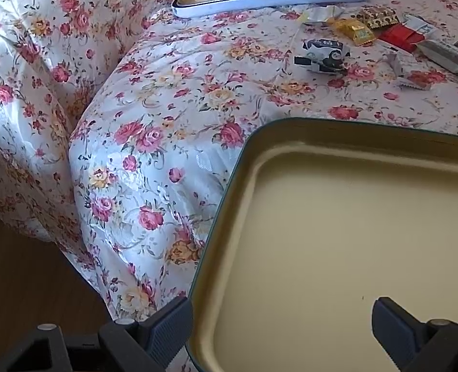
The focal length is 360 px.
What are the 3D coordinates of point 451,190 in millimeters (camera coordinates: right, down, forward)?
(173, 1, 242)

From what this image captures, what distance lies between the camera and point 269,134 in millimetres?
288

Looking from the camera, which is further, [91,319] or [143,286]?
[91,319]

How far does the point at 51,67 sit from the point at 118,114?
0.135 m

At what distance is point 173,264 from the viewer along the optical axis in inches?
12.17

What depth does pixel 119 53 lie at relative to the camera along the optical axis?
1.671ft

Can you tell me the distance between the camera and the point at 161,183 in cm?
33.2

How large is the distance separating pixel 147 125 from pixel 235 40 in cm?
17.3

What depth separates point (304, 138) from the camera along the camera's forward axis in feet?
0.957

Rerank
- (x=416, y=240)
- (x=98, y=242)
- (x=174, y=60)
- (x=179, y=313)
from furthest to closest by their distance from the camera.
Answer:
(x=174, y=60) > (x=98, y=242) > (x=416, y=240) > (x=179, y=313)

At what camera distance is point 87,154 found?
0.352 metres

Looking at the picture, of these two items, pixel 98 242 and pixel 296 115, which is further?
pixel 98 242

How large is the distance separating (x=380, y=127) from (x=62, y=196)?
0.357 m

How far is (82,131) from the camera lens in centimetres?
36.9

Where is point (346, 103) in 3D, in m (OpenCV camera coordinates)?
(0.104, -0.076, 0.307)

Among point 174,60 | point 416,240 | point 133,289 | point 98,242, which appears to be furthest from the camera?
point 174,60

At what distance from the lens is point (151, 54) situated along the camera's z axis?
0.446m

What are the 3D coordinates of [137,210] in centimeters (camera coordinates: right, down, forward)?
(-9.2, 2.3, 34.8)

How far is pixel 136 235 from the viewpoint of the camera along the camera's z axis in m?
0.345

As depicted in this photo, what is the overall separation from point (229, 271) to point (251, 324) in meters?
0.041

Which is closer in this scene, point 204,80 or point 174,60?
point 204,80

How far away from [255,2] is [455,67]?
0.295m

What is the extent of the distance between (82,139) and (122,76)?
105 millimetres
